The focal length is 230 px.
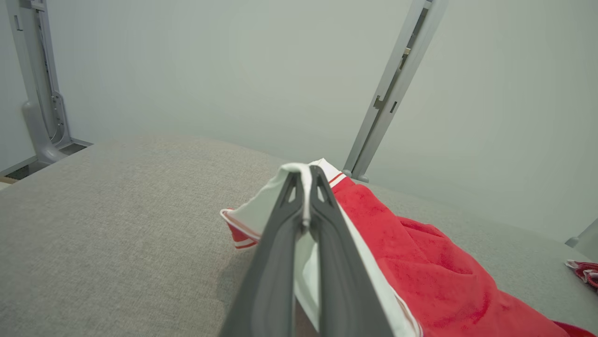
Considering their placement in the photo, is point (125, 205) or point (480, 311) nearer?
point (480, 311)

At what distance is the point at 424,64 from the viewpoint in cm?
61.1

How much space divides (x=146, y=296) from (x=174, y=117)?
0.657 metres

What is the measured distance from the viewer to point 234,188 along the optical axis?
33.1 cm

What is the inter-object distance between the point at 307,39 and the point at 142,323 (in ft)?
2.101

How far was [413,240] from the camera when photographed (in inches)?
11.41

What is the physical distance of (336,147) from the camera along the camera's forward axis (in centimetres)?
74.2

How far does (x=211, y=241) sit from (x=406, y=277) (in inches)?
8.43

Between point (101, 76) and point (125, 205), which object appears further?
point (101, 76)

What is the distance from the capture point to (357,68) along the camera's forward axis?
24.65 inches

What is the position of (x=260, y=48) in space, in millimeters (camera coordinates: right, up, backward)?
(-103, 309, -621)

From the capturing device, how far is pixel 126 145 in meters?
0.371

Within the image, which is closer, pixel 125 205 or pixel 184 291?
pixel 184 291

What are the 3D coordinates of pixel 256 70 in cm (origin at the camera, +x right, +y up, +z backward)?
(-11.9, 25.9, -64.8)

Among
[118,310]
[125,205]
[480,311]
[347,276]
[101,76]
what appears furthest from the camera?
[101,76]

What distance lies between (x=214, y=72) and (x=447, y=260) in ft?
2.260

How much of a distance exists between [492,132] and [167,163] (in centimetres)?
87.1

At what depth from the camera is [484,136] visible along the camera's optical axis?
690mm

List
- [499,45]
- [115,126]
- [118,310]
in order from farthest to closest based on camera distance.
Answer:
[115,126] → [499,45] → [118,310]

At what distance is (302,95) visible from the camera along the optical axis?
67.2cm

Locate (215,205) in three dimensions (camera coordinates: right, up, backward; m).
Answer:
(-0.107, -0.058, -0.293)

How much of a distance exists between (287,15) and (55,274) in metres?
0.643

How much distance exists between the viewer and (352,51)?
0.607m
